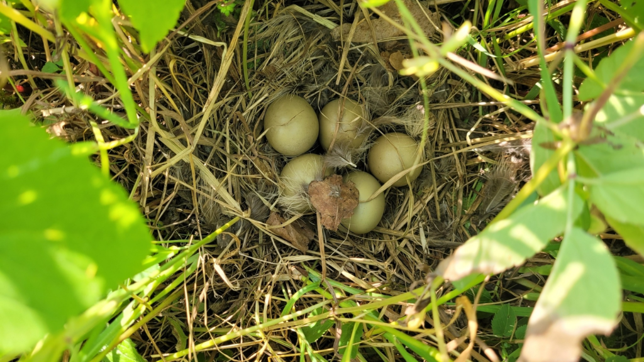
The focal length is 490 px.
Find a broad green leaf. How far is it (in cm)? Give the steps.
Pixel: (512, 237)
Opposite edges: (444, 276), (580, 199)
Span in pixels = √((580 - 444)² + (276 - 199)²) = 156 px
True span ≈ 8.3 cm
Distance from the camera = focal length · true span / span in pixels = 490 · 8.3 / 156 = 26.1 cm
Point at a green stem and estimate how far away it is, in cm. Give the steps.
Pixel: (536, 179)
Opposite edges: (492, 223), (571, 141)
Span in pixels = √((571 - 492)² + (223 - 141)²) = 114 px
True span ≈ 6.4 cm
Distance from the camera = focal length · true span / span in pixels = 490 · 6.4 / 114 = 27.5 cm
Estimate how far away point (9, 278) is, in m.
0.229
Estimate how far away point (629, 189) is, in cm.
25.6
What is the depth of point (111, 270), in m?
0.226
